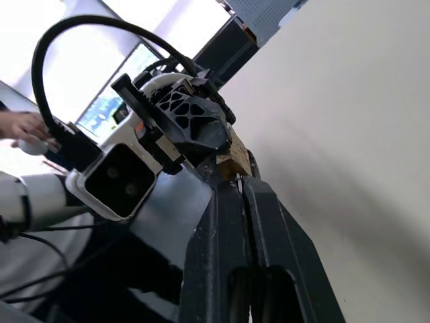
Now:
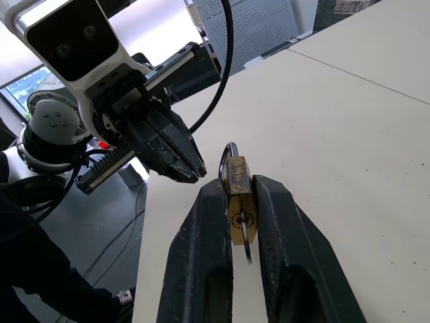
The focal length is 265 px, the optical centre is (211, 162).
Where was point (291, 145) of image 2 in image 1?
[348, 96]
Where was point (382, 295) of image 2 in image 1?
out of view
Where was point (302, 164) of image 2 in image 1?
[365, 114]
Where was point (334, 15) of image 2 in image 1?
out of view
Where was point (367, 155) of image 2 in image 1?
out of view
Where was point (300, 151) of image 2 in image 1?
[360, 99]
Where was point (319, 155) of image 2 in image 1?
[385, 98]
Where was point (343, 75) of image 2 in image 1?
out of view
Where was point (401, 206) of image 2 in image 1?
out of view
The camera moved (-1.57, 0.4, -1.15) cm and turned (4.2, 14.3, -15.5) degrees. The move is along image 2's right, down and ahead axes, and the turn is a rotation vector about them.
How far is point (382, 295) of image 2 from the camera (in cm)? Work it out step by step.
In image 1: out of view, so can't triangulate
Depth by eye ≈ 18.3 cm
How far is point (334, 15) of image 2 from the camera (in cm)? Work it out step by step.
In image 1: out of view, so can't triangulate
Depth by eye ≈ 105.1 cm
